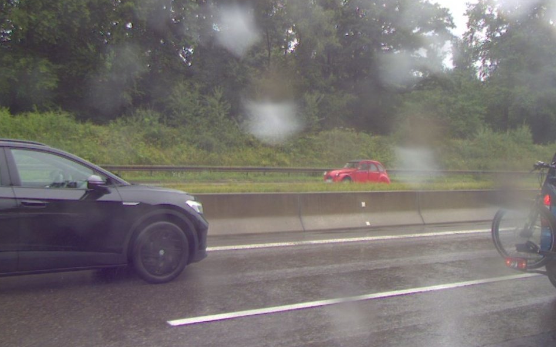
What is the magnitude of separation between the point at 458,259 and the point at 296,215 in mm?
5957

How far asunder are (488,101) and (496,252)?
74.5 meters

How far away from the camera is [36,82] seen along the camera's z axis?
39.0 meters

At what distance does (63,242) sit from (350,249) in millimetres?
7778

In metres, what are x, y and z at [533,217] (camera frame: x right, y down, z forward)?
(2.53, 0.41, 5.89)

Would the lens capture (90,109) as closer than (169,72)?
Yes

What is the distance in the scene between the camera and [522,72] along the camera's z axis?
236 feet

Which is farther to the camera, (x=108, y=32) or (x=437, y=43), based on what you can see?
(x=437, y=43)

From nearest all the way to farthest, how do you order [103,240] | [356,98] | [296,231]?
[103,240]
[296,231]
[356,98]

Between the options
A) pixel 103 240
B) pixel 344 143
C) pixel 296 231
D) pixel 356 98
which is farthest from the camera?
pixel 356 98

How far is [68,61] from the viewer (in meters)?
41.5

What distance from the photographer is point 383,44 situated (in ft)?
205

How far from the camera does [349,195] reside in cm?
1287

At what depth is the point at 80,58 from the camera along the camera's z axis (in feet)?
137

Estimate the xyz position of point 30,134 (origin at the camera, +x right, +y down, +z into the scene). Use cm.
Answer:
(-1488, -225, 3396)

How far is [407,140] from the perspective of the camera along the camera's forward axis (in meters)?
52.5

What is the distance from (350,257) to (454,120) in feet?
193

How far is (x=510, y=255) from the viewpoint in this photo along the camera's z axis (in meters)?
5.61

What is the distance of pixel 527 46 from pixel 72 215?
3009 inches

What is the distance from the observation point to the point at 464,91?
7479 centimetres

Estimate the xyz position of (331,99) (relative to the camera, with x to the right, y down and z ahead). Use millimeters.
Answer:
(5160, -7002, 56604)

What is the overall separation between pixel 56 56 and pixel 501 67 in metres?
53.9

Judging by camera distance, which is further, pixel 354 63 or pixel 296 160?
pixel 354 63
